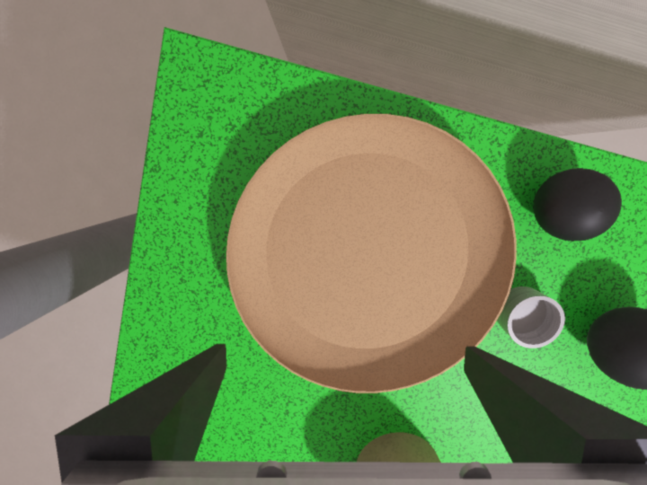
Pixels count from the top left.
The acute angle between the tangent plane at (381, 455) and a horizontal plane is 86 deg.
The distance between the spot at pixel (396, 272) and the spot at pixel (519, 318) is 12.0 centimetres.
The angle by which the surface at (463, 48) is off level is 90 deg.
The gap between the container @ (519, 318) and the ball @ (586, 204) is 4.9 centimetres.
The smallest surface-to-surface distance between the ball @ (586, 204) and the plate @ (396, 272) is 2.1 centimetres.
